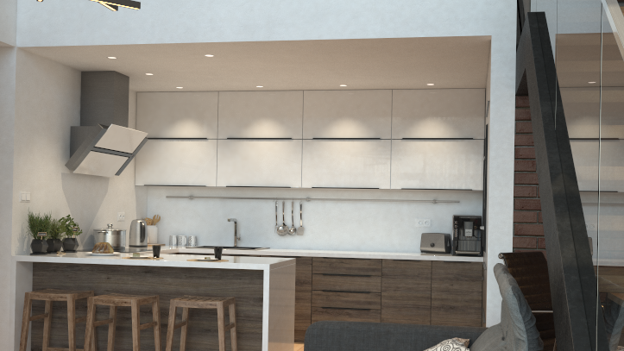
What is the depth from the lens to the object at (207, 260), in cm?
555.5
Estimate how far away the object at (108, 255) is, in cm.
593.5
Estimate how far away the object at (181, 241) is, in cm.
787.9
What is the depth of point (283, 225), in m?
7.663
